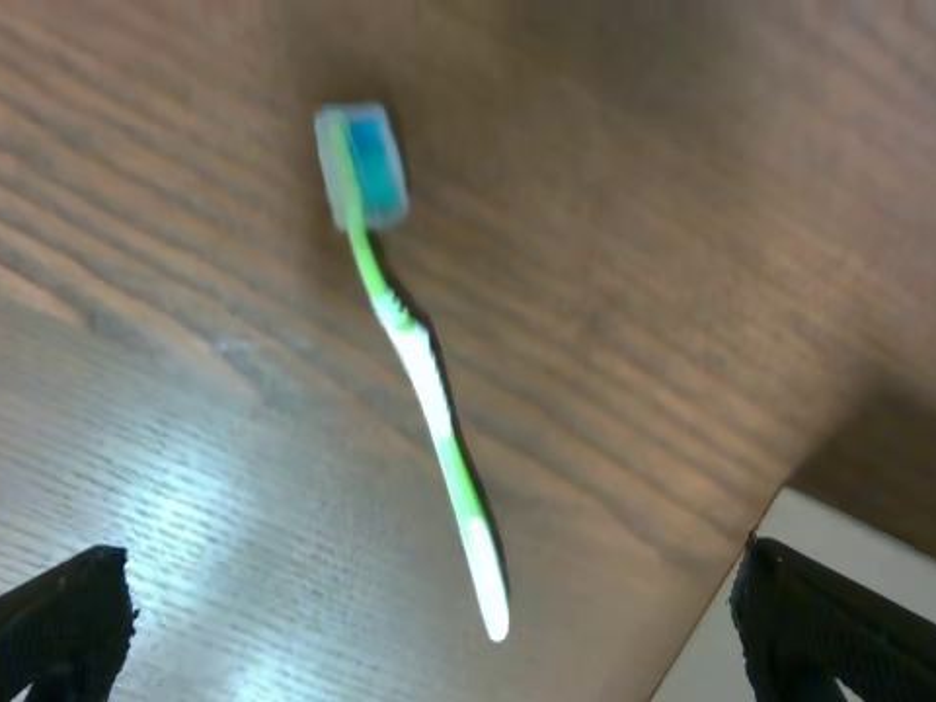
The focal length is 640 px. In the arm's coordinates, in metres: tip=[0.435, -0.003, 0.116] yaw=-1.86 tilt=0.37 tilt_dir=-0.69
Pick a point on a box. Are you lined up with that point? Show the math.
Box: at (903, 621)
Going straight down, the gripper lands at: (363, 407)
Gap right in the image ~ 0.048 m
Gap up in the image ~ 0.009 m, after correcting for the viewing angle (in raw pixels, the point is below the landing spot)
Image right, in the arm's axes = (cos(yaw), sin(yaw)) = (cos(-1.86), sin(-1.86)) = (-0.285, -0.958)
Image up, in the arm's axes = (-sin(yaw), cos(yaw)) = (0.958, -0.285)
Move = gap right * image right + gap up * image up = 0.048 * (-0.285, -0.958) + 0.009 * (0.958, -0.285) = (-0.005, -0.049) m
Goal = tip + move = (0.435, -0.003) + (-0.005, -0.049) = (0.430, -0.052) m
Distance to move = sqrt((-0.005)**2 + (-0.049)**2) = 0.049 m
Lined up (within 0.02 m)? 0.049 >= 0.02, so no
